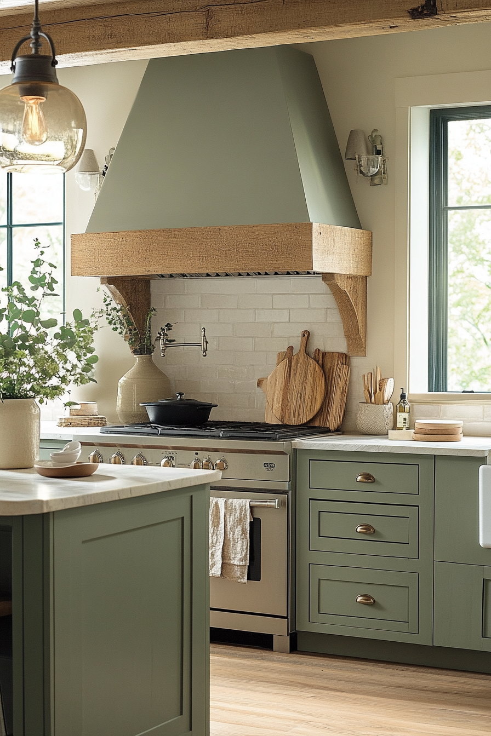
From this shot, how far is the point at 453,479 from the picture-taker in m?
4.30

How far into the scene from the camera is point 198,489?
125 inches

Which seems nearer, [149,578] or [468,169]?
[149,578]

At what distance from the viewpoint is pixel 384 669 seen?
440cm

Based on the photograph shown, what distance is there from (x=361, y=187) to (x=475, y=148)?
0.65 meters

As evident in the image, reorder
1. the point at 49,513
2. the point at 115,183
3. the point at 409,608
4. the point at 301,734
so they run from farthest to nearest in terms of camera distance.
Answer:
the point at 115,183
the point at 409,608
the point at 301,734
the point at 49,513

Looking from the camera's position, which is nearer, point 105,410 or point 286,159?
point 286,159

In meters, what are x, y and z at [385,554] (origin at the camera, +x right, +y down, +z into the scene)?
(0.65, 0.87, 4.44)

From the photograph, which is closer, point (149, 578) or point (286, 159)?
point (149, 578)

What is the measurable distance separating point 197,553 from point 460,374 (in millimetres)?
2470

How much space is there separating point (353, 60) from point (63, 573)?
357 cm

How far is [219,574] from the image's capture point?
4.62 metres

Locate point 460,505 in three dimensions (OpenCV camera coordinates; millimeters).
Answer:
(969, 618, 4285)

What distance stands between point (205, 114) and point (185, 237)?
0.70 meters

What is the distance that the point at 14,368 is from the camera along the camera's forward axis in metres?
3.17

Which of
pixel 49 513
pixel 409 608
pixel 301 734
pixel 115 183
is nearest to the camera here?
pixel 49 513

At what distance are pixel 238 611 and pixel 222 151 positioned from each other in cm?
233

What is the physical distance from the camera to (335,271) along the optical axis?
15.5ft

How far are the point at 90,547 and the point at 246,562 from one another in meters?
1.95

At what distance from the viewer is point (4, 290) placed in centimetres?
328

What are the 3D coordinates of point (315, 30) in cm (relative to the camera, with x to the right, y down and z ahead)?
(27, -131, 369)

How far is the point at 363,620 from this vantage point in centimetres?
448

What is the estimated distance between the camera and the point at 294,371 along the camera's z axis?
5215 mm
